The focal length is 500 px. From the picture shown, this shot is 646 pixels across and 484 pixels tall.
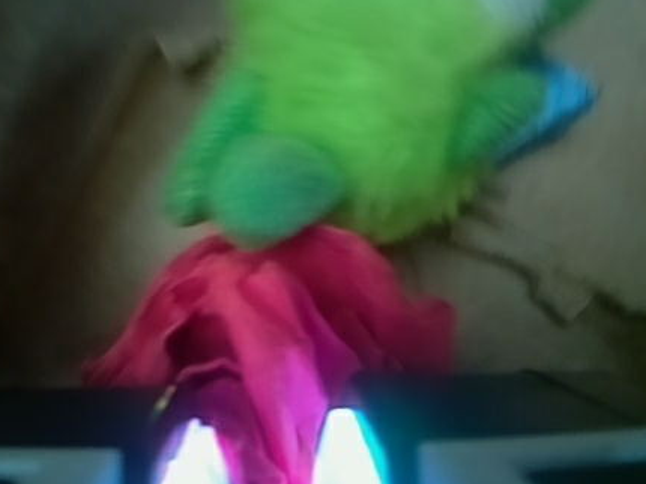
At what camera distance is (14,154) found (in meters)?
0.102

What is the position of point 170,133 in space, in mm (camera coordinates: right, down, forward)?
(-33, -24, 106)

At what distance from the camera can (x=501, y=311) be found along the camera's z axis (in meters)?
0.113

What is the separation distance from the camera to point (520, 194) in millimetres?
115

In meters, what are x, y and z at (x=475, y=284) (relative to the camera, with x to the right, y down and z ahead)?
(0.033, 0.009, 0.112)

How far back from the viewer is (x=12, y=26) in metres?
0.094

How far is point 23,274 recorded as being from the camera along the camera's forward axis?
10.6cm

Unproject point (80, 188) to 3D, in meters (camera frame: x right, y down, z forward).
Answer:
(-0.055, -0.012, 0.107)

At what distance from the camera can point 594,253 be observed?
11.6 centimetres

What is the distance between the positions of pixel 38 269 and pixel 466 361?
9.9 cm

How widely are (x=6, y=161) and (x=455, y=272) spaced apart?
10.3cm

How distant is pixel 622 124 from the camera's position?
11.8 cm

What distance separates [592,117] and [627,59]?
0.017m

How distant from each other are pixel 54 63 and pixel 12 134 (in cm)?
1.9

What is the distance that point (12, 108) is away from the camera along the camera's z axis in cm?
9.9

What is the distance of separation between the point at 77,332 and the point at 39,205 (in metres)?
0.031

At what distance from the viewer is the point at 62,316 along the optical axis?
107 millimetres
